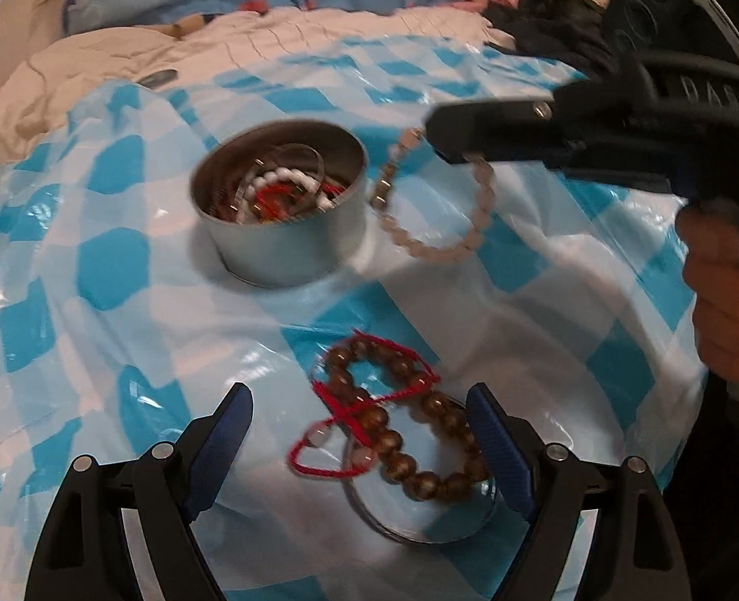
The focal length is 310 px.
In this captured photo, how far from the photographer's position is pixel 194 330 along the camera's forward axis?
0.441ft

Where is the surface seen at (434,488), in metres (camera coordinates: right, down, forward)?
(0.025, 0.069, 0.099)

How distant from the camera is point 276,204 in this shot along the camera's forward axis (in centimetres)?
16.7

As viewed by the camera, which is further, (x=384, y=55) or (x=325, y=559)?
(x=384, y=55)

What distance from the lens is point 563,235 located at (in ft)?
0.606

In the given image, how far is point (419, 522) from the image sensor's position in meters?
0.095

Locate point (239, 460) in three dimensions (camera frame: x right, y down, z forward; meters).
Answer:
(-0.051, 0.064, 0.105)

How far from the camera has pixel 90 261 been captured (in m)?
0.134

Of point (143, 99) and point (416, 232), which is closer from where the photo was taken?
point (416, 232)

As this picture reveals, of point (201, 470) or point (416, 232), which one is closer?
point (201, 470)

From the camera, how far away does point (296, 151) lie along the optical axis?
0.592ft

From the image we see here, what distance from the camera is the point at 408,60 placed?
38.3cm

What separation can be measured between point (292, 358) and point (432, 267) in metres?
0.085

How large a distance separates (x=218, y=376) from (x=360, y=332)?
70 mm

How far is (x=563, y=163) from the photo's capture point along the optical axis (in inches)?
3.51

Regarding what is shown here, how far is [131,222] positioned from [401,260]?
178 millimetres

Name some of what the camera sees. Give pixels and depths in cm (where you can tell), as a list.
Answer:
- pale bead bracelet (431, 217)
- blue checked plastic sheet (106, 288): 13.2 cm
- round tin (284, 202): 16.8 cm
- flat metal lid (411, 522): 9.5 cm
- brown bead bracelet (411, 431)

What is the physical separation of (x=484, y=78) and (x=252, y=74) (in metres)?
0.337
